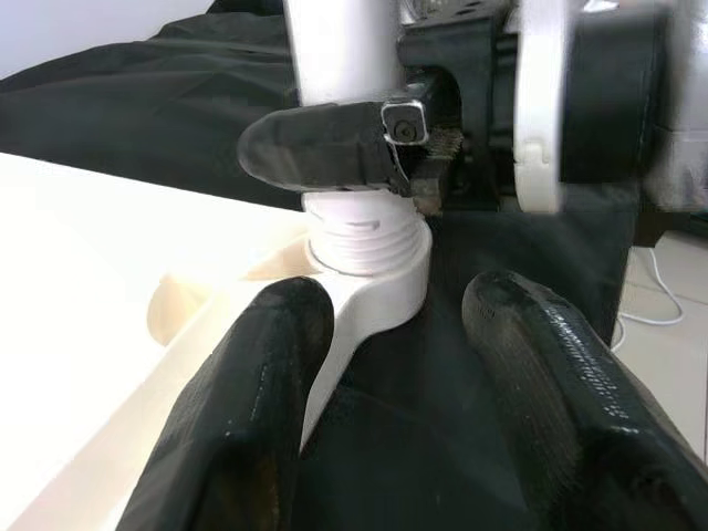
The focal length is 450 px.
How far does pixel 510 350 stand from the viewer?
7.5cm

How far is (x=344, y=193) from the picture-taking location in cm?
15.8

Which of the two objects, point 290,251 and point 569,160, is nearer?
point 569,160

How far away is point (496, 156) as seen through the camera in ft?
0.369

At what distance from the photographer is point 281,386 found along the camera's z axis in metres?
0.065

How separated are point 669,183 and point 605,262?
0.411ft

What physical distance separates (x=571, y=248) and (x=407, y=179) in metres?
0.141

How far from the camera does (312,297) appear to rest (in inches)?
3.66

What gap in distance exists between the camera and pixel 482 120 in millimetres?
109

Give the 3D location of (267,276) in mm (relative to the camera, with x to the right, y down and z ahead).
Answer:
(-36, 5, 182)

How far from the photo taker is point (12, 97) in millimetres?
421

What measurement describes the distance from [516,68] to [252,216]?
140mm

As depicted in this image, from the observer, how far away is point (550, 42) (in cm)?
9.8

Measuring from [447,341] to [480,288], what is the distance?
0.335 ft

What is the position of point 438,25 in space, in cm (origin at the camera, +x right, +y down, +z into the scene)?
(2.0, -5.8, 10.7)

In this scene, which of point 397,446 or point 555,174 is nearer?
point 555,174

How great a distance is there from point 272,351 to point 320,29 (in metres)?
0.101

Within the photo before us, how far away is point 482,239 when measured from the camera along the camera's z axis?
0.765 ft

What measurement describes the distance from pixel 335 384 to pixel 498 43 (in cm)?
13.1

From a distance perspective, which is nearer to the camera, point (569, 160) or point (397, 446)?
point (569, 160)

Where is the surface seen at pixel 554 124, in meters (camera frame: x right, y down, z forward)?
(0.045, -0.032, 0.100)
